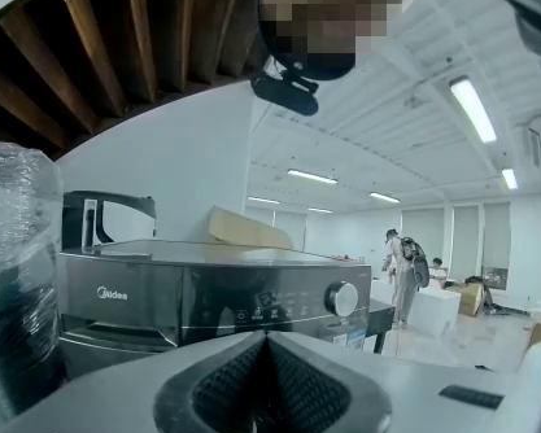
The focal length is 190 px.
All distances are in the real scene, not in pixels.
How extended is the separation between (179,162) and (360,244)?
5.67 m

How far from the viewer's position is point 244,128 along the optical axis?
71.20 inches

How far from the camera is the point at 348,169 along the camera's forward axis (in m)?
4.08

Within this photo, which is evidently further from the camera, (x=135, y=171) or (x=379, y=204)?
(x=379, y=204)

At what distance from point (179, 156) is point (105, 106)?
0.71 m

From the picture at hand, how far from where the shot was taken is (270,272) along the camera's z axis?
0.943 feet

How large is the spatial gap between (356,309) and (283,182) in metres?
4.71

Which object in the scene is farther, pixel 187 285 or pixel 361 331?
pixel 361 331

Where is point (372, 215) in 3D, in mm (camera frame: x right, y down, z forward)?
(3216, -67, 5824)

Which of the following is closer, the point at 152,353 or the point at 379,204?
the point at 152,353

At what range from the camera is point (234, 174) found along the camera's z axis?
177.2 centimetres

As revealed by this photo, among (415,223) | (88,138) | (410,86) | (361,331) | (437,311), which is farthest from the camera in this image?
(415,223)

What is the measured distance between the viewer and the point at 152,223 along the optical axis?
1.13 m

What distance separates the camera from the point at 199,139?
1.61 m

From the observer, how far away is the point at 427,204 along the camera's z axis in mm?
5006

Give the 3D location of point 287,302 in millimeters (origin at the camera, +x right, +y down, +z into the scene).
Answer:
(28, 137, 292)

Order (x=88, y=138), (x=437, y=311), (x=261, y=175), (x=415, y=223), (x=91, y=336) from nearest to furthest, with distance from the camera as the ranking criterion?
1. (x=91, y=336)
2. (x=88, y=138)
3. (x=437, y=311)
4. (x=261, y=175)
5. (x=415, y=223)

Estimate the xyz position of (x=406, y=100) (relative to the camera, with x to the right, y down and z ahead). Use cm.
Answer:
(130.0, -114.1, 156.3)

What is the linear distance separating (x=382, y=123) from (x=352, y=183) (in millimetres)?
2502

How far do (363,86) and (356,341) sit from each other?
2430mm

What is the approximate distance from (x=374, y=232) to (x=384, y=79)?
4.80m

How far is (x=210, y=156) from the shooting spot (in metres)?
1.66

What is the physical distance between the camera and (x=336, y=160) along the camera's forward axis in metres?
3.74
